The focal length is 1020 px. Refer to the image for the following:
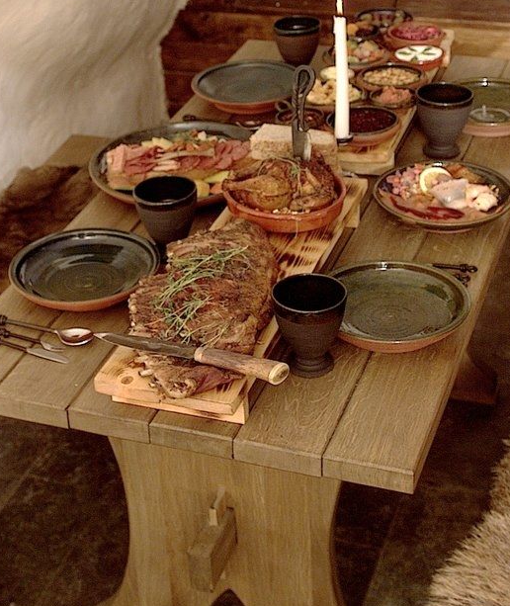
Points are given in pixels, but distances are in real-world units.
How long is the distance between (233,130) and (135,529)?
1.13 metres

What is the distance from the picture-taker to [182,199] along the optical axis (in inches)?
85.9

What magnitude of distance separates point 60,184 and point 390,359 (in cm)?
165

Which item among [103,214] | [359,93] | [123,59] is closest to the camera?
[103,214]

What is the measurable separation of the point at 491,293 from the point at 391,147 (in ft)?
4.13

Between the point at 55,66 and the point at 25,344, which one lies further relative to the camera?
the point at 55,66

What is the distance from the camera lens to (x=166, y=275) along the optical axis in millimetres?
1989

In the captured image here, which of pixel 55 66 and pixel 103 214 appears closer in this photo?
pixel 103 214

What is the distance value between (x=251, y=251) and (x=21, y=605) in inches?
45.6

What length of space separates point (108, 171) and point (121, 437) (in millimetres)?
936

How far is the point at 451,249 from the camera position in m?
2.30

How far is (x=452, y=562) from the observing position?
217 centimetres

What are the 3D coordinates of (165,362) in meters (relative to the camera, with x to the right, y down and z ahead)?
(-0.16, 0.11, 1.82)

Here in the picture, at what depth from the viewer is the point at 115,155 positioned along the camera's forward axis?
257 centimetres

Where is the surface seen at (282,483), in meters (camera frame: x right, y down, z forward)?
(0.05, 0.35, 1.98)

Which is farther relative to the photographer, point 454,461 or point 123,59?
point 123,59

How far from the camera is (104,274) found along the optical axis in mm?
2227

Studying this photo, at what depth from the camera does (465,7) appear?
4471 millimetres

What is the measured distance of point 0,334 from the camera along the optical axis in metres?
2.05

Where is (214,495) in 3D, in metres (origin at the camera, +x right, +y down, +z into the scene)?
(-0.08, 0.39, 2.05)

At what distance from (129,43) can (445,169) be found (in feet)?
6.92

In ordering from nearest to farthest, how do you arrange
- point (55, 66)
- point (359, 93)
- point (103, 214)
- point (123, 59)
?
point (103, 214) < point (359, 93) < point (55, 66) < point (123, 59)

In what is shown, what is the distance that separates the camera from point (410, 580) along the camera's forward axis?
257 centimetres
